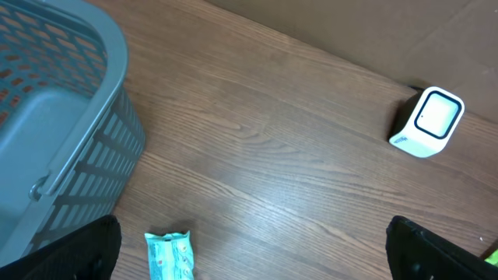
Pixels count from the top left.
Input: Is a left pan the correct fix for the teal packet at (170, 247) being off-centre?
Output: yes
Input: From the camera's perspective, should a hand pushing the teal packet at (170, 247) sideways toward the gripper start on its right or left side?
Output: left
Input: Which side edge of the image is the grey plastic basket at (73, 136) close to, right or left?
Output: left
